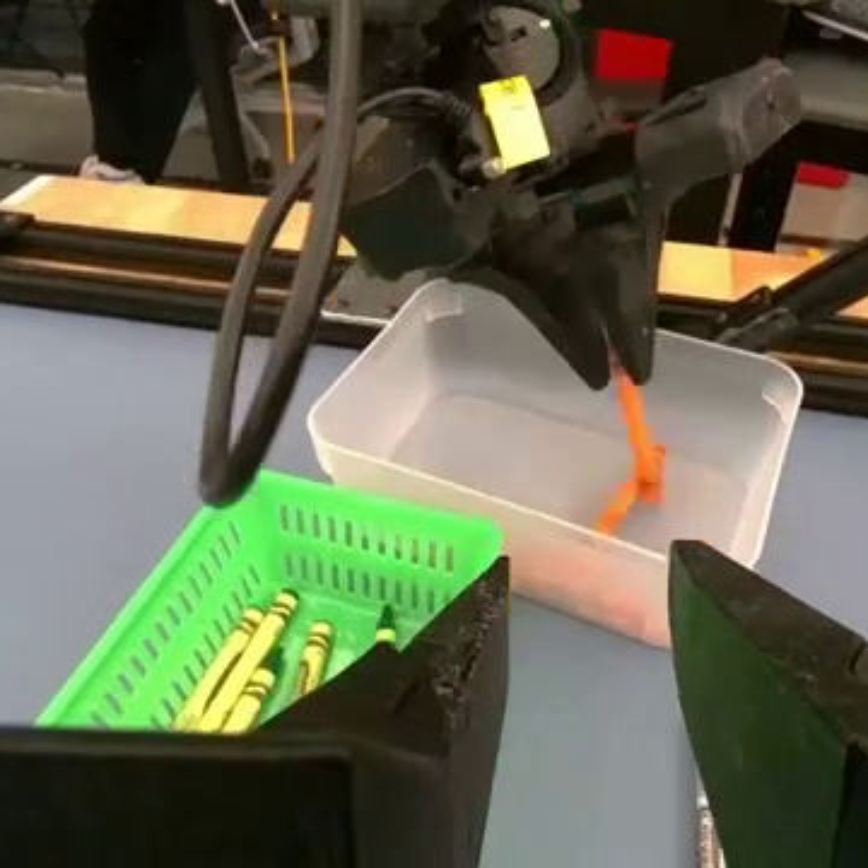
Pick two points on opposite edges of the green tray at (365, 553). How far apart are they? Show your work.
Physical size ≈ 13.9 cm
Edges: (38, 717), (427, 509)
Size in the image = √((427 − 38)² + (717 − 509)²) = 441 px
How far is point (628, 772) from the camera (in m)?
0.28
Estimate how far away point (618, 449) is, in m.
0.40
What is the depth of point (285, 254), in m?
0.51
